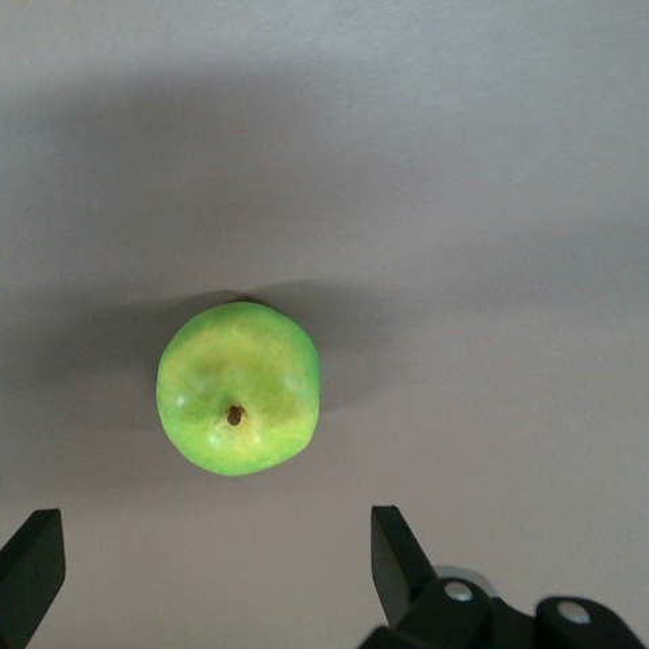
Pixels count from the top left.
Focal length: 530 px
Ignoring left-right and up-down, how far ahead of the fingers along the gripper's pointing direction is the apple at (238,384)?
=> It's 2.6 inches.
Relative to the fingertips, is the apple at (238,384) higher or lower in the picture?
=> The apple at (238,384) is higher in the picture.
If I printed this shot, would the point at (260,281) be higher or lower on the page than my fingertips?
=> The point at (260,281) is higher in the shot.
